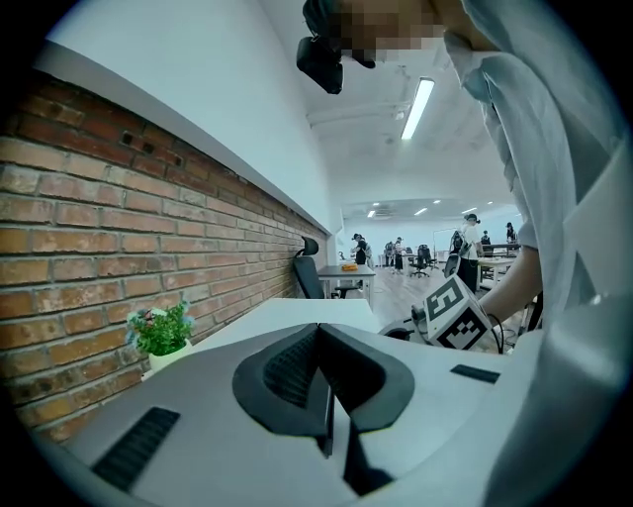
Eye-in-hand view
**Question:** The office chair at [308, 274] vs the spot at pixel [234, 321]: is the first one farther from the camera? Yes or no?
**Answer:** yes

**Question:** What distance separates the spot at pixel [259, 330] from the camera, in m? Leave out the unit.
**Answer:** 0.552

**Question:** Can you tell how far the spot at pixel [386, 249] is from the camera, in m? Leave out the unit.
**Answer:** 4.944

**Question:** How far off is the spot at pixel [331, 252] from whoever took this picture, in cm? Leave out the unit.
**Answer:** 361.4

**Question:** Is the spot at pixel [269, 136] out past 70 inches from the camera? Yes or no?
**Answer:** no

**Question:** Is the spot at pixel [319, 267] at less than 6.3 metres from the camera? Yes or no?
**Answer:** yes

